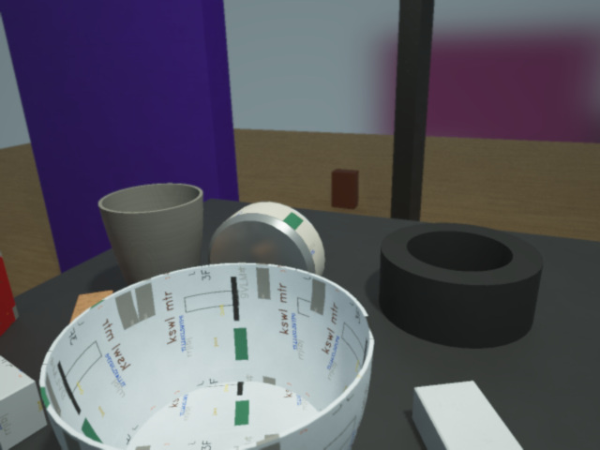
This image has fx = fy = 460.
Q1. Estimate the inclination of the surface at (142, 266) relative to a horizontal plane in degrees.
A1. 80

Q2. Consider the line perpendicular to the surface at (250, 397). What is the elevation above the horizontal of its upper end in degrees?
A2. 90

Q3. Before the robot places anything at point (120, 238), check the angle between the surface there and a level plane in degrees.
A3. 83

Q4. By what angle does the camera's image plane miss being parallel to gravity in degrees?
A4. 21

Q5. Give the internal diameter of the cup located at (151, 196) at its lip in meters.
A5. 0.07

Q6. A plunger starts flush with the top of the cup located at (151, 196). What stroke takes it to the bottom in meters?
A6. 0.09

